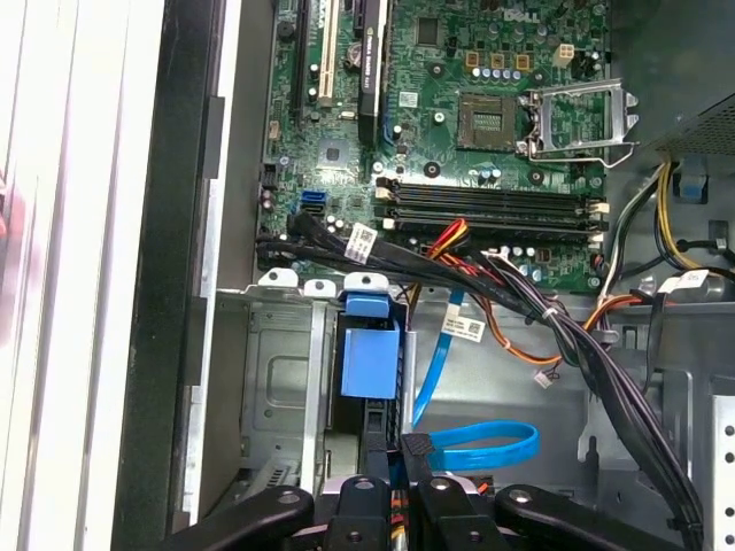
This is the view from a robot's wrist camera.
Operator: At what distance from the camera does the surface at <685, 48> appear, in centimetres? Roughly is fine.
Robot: 26 cm
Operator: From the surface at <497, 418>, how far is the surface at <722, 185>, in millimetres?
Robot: 241 mm
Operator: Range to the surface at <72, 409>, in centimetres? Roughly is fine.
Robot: 33 cm
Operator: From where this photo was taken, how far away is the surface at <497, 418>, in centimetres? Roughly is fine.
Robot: 33 cm
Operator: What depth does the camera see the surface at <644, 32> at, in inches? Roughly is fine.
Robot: 12 in
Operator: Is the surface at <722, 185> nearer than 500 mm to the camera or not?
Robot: Yes
